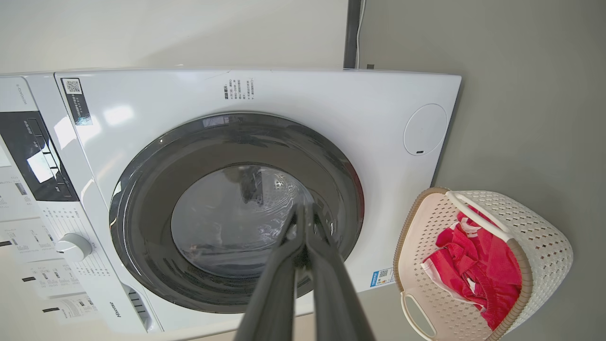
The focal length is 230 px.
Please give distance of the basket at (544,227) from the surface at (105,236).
around 0.685 m
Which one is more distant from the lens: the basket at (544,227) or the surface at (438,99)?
the surface at (438,99)
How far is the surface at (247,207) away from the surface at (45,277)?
around 0.441 m
